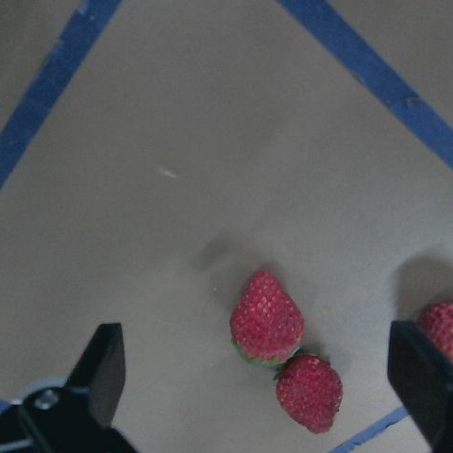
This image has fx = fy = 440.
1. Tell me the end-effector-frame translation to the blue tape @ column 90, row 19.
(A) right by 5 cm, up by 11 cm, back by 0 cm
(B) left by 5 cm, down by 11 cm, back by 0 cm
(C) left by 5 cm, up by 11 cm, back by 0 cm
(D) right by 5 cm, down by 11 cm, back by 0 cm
(C)
